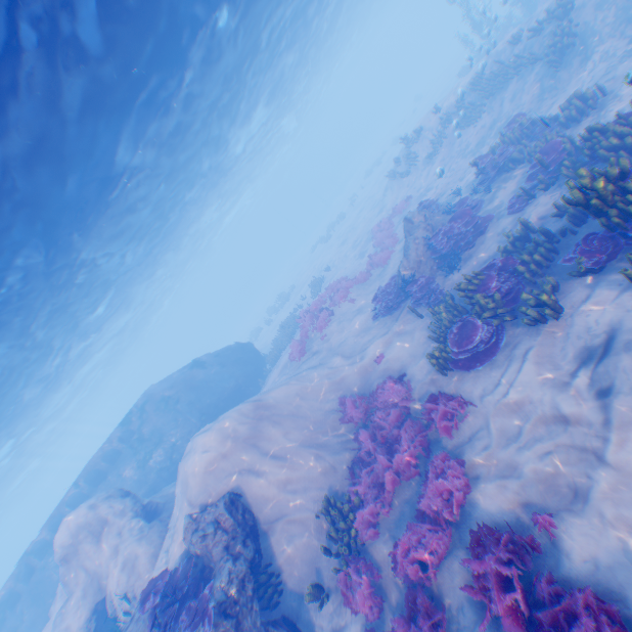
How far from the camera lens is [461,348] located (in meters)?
8.72

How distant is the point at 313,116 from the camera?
6791cm

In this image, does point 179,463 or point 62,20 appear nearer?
point 62,20

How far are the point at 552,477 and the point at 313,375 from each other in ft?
29.2

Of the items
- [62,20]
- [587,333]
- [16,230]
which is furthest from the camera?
[16,230]

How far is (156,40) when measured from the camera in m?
10.9

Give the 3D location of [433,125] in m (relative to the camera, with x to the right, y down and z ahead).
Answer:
(7.93, -12.90, 22.31)

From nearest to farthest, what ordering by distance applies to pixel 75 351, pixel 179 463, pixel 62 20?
pixel 62 20 < pixel 179 463 < pixel 75 351

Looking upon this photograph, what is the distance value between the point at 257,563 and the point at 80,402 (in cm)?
4545

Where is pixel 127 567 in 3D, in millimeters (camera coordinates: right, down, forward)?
(-6437, 8570, 11060)

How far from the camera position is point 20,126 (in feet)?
27.6

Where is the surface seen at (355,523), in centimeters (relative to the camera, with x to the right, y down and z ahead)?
(97, 512, 804)

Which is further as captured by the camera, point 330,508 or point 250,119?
point 250,119

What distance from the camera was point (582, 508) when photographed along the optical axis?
16.9 ft

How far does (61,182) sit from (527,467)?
15553 mm

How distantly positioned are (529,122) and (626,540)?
48.0ft

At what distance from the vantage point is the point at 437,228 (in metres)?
14.1

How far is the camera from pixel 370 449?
31.4 ft

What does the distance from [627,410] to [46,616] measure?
26049 millimetres

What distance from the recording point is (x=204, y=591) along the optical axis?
7430mm

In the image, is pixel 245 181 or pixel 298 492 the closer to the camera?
pixel 298 492

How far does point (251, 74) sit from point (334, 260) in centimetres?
1474

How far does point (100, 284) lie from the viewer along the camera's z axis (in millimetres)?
21070
